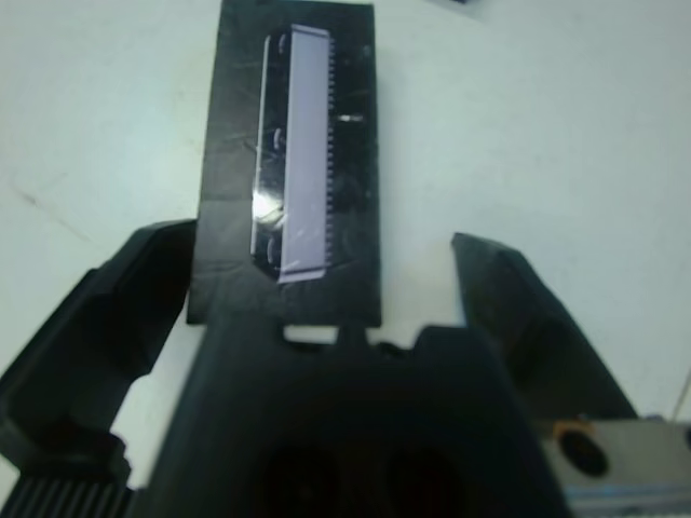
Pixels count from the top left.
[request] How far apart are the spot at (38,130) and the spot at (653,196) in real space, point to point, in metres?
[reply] 0.259 m
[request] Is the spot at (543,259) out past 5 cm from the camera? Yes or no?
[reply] yes
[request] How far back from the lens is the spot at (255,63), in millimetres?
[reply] 105 mm
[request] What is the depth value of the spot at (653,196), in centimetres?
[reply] 13.5 cm
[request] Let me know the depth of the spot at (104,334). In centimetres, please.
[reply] 7.1 cm
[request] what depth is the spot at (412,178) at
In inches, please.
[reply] 5.1 in
